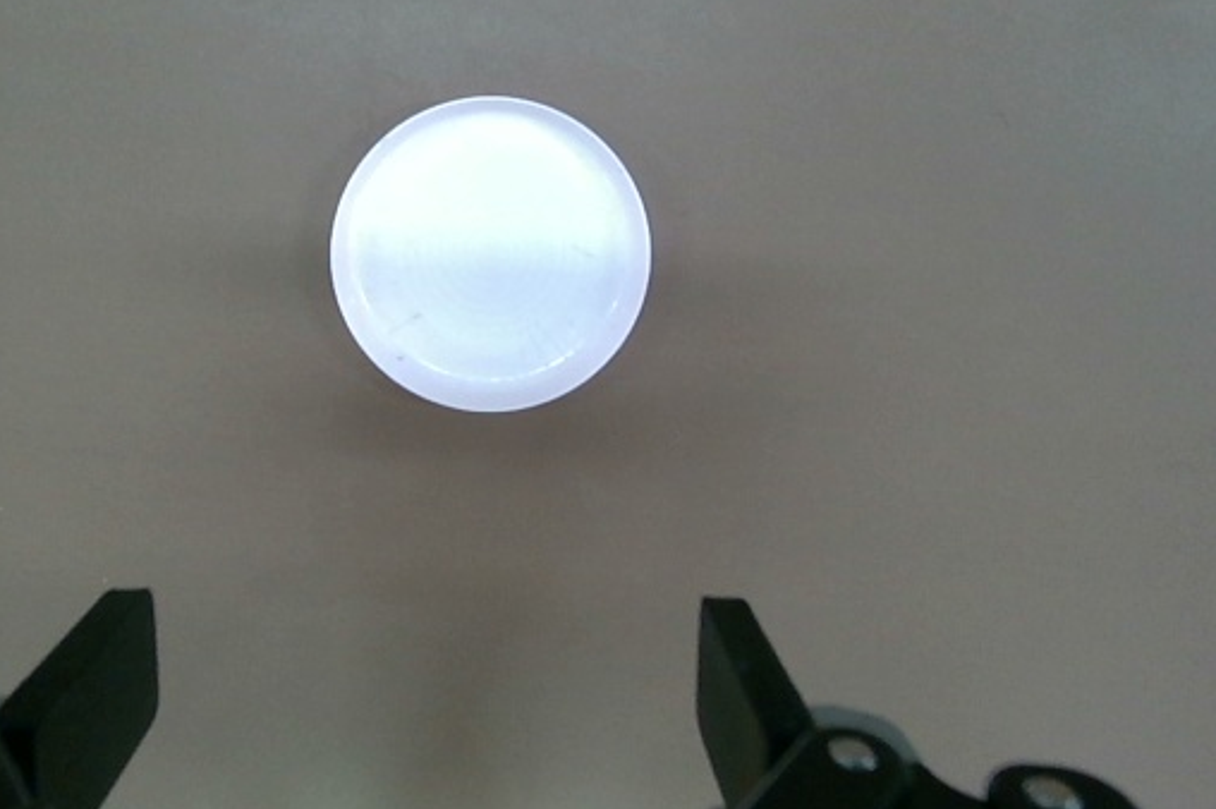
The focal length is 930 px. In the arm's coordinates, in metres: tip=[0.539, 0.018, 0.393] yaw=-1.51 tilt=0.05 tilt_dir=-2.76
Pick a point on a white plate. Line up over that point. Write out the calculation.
White plate: at (487, 235)
Where the gripper would land: (460, 273)
Gap right in the picture ~ 0.015 m
Gap up in the picture ~ 0.022 m
Picture right, in the arm's axes = (cos(yaw), sin(yaw)) = (cos(-1.51), sin(-1.51)) = (0.061, -0.998)
Picture up, in the arm's axes = (-sin(yaw), cos(yaw)) = (0.998, 0.061)
Move = gap right * picture right + gap up * picture up = 0.015 * (0.061, -0.998) + 0.022 * (0.998, 0.061) = (0.023, -0.014) m
Target = tip + move = (0.539, 0.018) + (0.023, -0.014) = (0.562, 0.004) m
Distance to move = sqrt(0.023**2 + (-0.014)**2) = 0.027 m
Lined up to begin with (within 0.02 m)? 0.027 >= 0.02, so no
